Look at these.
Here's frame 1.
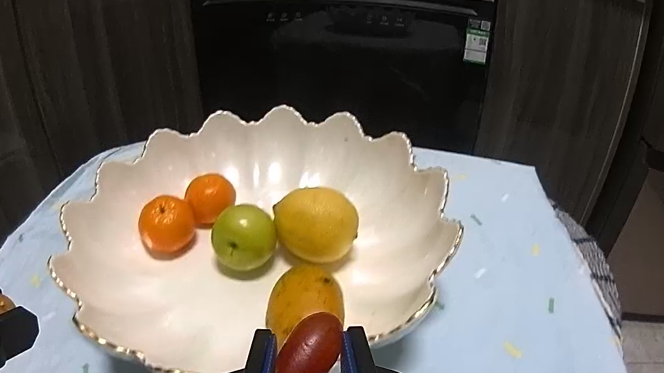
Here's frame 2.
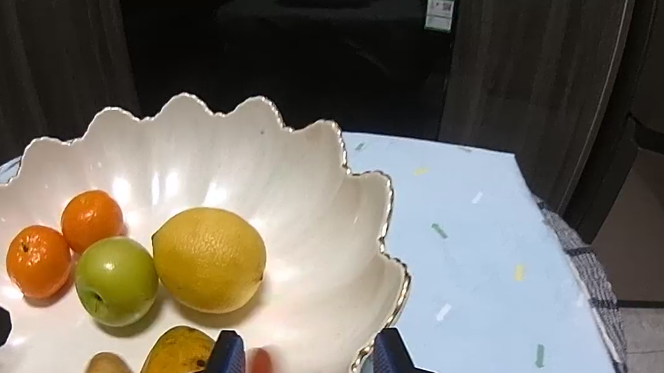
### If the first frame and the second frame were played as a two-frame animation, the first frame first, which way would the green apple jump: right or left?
Left

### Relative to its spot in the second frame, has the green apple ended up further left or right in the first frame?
Right

